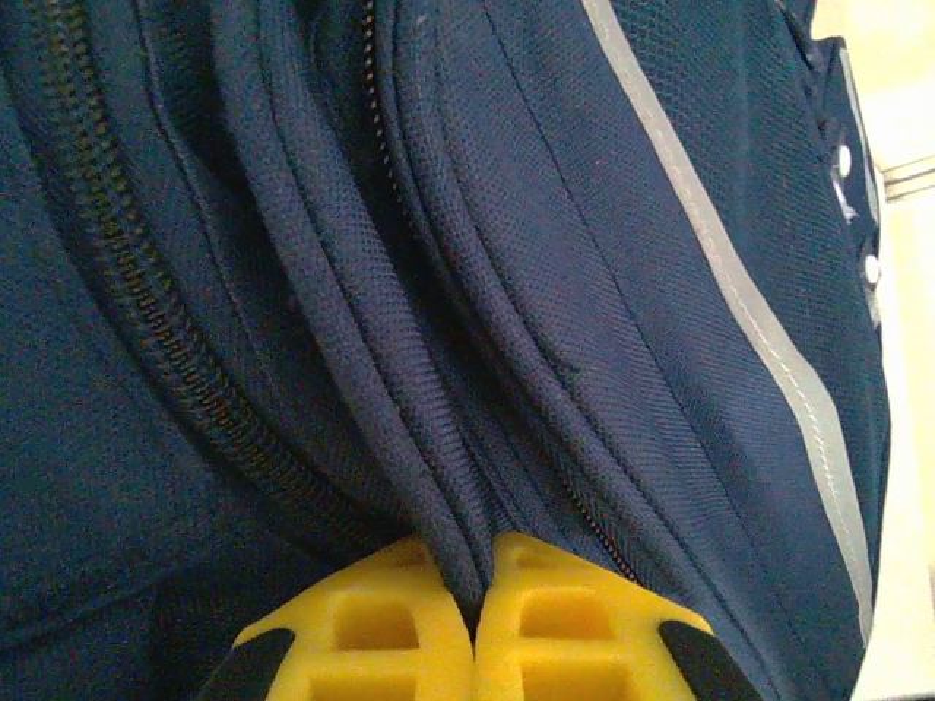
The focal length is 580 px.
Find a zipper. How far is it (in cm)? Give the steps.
Position in the image: (154, 322)
Endpoints: (41, 66), (330, 554)
Size in pixels = √((330 - 41)² + (554 - 66)²) = 567 px
Actual size ≈ 7.3 cm
Depth = focal length · actual size / size in pixels = 580 · 7.3 / 567 = 7.5 cm
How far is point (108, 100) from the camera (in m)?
0.067
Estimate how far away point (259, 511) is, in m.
0.084
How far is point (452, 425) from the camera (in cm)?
7.5
